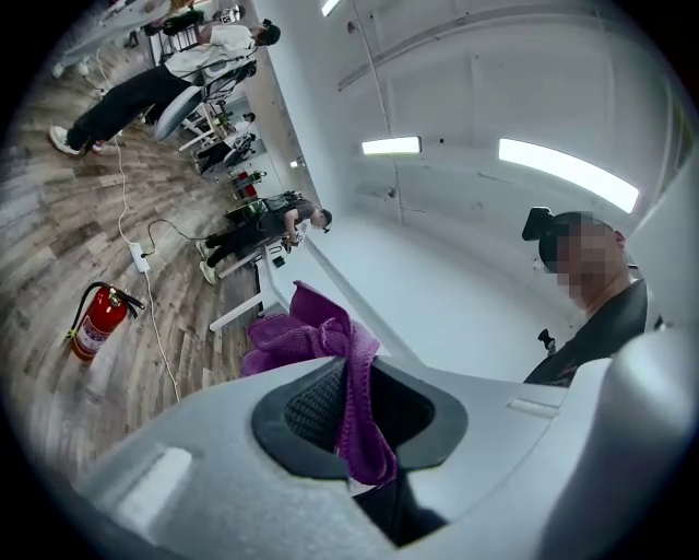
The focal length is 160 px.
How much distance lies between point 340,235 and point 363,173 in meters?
1.551

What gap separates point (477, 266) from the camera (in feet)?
6.348

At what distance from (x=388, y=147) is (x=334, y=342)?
2678 mm

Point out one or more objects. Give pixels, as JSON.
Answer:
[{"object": "extinguisher", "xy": [96, 321]}, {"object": "cloth", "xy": [318, 338]}]

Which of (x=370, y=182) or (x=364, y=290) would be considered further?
(x=370, y=182)

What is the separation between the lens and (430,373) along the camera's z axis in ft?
0.243

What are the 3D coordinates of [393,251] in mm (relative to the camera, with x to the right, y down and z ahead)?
(651, -392, 2570)

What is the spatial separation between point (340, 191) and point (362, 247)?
6.195ft

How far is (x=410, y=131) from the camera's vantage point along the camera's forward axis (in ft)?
6.632

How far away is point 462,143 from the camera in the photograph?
1543 mm

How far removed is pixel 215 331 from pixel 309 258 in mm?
2232

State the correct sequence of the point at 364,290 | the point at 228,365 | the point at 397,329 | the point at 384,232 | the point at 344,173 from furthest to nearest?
the point at 344,173
the point at 384,232
the point at 364,290
the point at 397,329
the point at 228,365

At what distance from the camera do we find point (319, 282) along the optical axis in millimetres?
2658

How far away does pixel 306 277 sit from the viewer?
284.3 centimetres

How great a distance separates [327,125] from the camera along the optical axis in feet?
9.222

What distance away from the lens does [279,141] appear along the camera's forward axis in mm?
4531

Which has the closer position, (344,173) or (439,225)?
(439,225)

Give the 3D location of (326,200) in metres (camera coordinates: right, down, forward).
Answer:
(-0.640, -1.796, 3.741)
